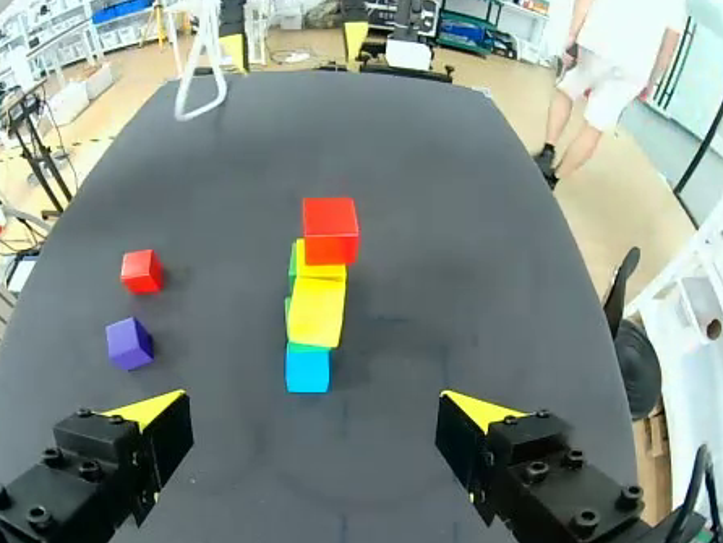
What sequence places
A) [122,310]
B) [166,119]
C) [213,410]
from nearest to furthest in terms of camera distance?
[213,410] < [122,310] < [166,119]

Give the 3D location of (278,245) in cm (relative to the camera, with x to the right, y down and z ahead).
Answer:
(-8.1, -2.6, 32.8)

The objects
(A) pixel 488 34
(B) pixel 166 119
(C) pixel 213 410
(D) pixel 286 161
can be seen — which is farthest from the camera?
(A) pixel 488 34

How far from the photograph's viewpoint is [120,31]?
8.635ft

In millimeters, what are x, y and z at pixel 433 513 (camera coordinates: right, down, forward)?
(57, 175, 201)

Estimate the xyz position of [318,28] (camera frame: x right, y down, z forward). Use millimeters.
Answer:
(-425, -2862, 3271)

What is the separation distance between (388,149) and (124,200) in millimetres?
353

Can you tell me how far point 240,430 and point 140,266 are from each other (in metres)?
0.17

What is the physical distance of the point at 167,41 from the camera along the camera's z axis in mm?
2852

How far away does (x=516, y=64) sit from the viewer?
10.997 ft

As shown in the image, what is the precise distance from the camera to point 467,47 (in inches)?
127.03

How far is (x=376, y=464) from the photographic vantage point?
221 mm

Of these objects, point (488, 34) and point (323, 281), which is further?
point (488, 34)

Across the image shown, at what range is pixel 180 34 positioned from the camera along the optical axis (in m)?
2.92

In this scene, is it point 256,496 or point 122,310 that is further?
point 122,310

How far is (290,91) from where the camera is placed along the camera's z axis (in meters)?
0.53

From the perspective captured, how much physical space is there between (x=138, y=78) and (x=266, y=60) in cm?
122.6

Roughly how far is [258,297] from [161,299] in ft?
0.31

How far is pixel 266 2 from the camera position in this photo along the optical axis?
2.52 m

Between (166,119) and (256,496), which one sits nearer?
(256,496)

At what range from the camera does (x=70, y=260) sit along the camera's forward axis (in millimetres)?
286

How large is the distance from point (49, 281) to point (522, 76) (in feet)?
13.61

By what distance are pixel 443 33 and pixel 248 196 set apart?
13.385 feet
